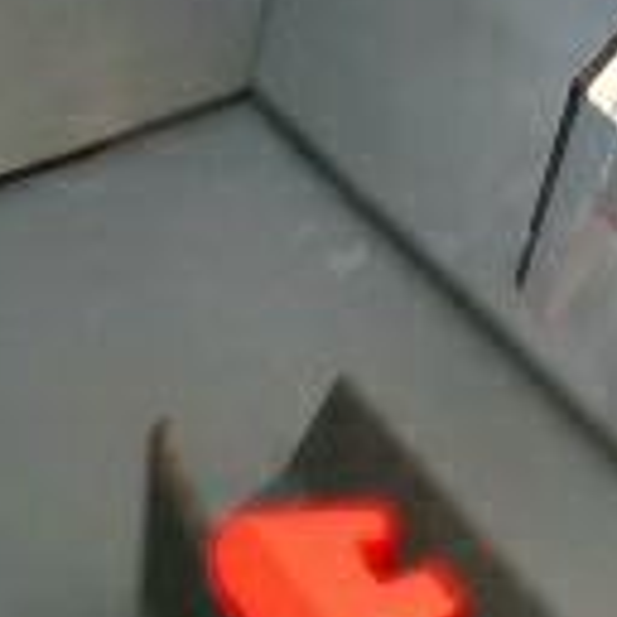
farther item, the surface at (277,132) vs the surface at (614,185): the surface at (277,132)
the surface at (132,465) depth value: 33 cm
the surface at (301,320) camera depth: 41 cm
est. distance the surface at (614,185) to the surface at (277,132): 41 cm
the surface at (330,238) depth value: 45 cm
